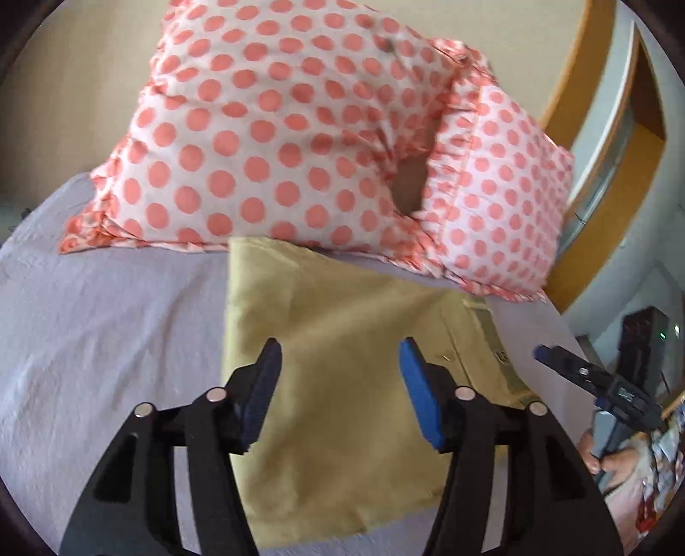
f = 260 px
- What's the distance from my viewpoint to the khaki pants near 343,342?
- About 200 millimeters
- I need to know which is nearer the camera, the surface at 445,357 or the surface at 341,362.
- The surface at 341,362
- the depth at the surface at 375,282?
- About 280 millimeters
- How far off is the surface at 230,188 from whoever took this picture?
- About 240 millimeters
